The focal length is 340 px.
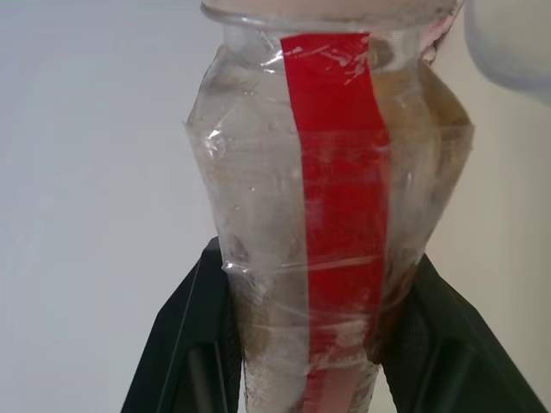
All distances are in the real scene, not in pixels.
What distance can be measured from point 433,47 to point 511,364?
0.416 m

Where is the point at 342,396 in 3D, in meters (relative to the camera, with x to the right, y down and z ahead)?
(0.015, 0.041, 0.074)

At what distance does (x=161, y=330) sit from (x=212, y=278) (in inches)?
0.51

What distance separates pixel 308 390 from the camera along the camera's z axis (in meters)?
0.072

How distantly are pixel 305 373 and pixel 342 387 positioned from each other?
10mm

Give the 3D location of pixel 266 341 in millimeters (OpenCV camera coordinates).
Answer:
(-2, 27, 68)

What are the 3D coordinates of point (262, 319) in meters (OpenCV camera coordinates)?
(-0.002, 0.022, 0.066)

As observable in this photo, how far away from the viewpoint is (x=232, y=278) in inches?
2.59

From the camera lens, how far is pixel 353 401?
76 millimetres

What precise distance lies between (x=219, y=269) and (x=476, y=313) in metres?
0.051

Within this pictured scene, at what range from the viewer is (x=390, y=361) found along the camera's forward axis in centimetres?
7.1

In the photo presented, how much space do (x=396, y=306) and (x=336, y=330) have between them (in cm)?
1.2

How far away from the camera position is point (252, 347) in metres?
0.070

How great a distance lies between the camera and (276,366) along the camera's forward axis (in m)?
0.070

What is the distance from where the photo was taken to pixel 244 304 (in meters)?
0.066

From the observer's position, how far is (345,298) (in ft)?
0.199

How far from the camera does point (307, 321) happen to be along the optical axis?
6.3 cm
